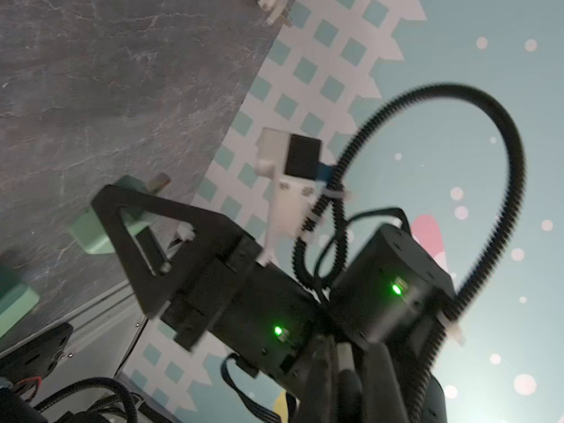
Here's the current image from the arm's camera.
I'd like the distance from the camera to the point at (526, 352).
20.6 inches
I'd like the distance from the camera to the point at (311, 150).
11.1 inches
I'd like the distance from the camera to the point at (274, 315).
10.4 inches
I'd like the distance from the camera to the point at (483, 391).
21.9 inches
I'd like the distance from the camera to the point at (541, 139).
18.1 inches
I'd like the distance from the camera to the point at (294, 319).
10.4 inches
